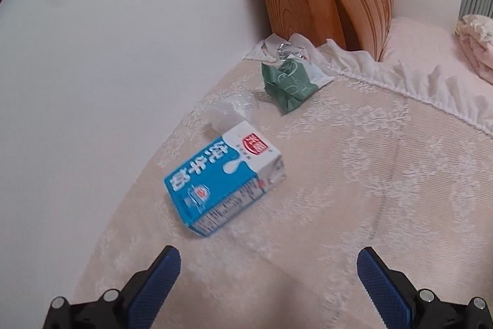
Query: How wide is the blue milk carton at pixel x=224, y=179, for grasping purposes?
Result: I'd say 7.1 cm.
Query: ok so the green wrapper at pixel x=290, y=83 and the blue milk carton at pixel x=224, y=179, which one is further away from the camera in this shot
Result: The more distant is the green wrapper.
